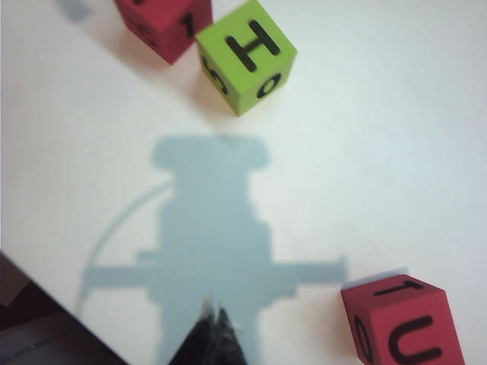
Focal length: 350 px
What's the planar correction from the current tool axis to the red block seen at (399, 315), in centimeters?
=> 9.9 centimeters right, then 9.7 centimeters down
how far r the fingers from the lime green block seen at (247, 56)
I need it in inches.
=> 7.2 inches
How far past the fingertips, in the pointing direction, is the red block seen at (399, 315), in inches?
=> 3.0 inches
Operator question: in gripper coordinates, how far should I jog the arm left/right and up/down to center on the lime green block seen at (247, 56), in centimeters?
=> 0.5 centimeters right, then 3.1 centimeters up
